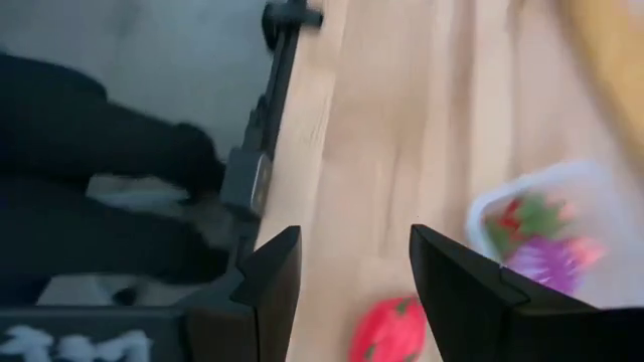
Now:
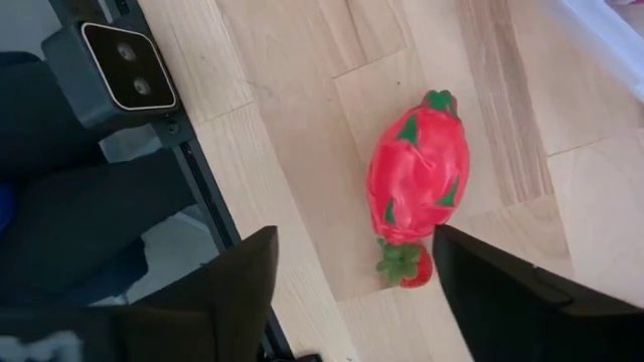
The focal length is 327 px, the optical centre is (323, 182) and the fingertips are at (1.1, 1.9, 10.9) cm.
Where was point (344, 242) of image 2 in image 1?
out of view
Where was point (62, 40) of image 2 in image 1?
[241, 154]
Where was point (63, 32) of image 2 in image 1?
[245, 151]
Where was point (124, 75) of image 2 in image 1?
[259, 188]
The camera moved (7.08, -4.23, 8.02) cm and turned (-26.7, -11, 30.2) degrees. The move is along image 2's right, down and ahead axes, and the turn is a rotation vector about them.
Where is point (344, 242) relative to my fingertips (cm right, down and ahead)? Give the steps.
In image 1: out of view, so can't triangulate
Depth by eye: about 20.1 cm
Right of the camera = (x - centre x) * depth / focal length = (344 - 323) * 20.1 / 327 = 1.3 cm
Down from the camera = (y - centre y) * depth / focal length = (242 - 182) * 20.1 / 327 = 3.7 cm
Offset = (right, down, depth) - fingertips = (1.3, 3.7, 20.1) - (1.1, 1.9, 10.9) = (0.2, 1.8, 9.2) cm
Between the fingers? no
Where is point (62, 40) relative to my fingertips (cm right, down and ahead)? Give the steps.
In image 1: (241, 154)
Lens distortion: small
Without the rotation = (241, 154) rotated by (26.7, 11, -30.2) degrees = (252, 29)
Disparity in x = 252 - 62 = 190 px
Pixels from centre = 252 - 323 = -71 px
Depth = (focal length * move right - pixels from centre * move ahead) / disparity = (327 * 7.08 - (-71) * 8.02) / 190 = (2315.16 - (-569.42)) / 190 = 2884.58 / 190 = 15.2 cm
Right of the camera: about -12.3 cm
Down from the camera: about -6.7 cm
Offset = (right, down, depth) - fingertips = (-12.3, -6.7, 15.2) - (1.1, 1.9, 10.9) = (-13.4, -8.6, 4.3) cm
Between the fingers? no
